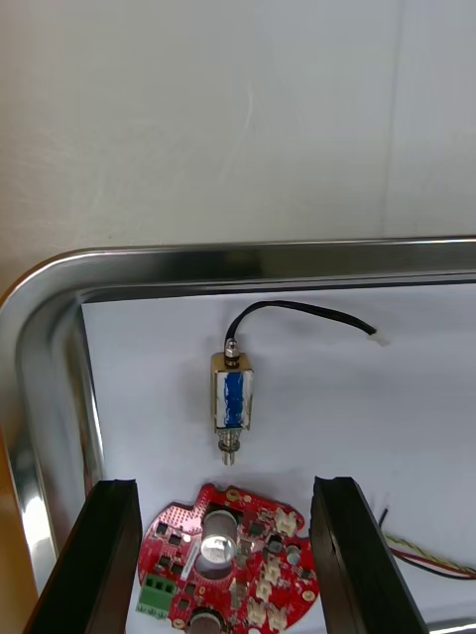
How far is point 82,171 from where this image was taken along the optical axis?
0.462 ft

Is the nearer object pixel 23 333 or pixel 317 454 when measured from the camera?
pixel 23 333

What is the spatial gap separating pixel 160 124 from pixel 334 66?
0.067 metres

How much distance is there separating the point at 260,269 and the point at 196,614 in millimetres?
183

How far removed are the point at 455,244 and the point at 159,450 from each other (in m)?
0.145

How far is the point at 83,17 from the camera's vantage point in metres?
0.128

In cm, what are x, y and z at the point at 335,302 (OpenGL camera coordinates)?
(4.5, 0.2, -16.5)

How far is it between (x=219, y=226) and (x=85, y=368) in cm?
7.8

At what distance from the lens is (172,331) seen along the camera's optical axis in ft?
0.520

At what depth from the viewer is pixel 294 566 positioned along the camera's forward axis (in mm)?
186

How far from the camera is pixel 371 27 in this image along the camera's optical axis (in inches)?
5.49

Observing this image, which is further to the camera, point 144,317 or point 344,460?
point 344,460

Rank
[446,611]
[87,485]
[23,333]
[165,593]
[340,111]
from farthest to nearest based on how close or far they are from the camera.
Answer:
[446,611] > [165,593] > [87,485] > [340,111] > [23,333]

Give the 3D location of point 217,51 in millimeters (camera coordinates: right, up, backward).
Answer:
(-4, 90, -135)

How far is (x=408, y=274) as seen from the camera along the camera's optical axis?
0.135 m

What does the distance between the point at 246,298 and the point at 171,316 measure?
0.031 m

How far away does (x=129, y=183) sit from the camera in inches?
5.67

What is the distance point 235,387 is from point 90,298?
0.214ft

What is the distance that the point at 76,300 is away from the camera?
0.463 feet

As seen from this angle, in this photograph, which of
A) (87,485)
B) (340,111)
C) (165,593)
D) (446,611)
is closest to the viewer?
(340,111)

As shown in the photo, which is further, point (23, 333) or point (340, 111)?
point (340, 111)

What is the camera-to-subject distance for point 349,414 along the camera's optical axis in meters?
0.182

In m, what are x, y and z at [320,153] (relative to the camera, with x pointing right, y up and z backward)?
(0.036, 0.060, -0.150)
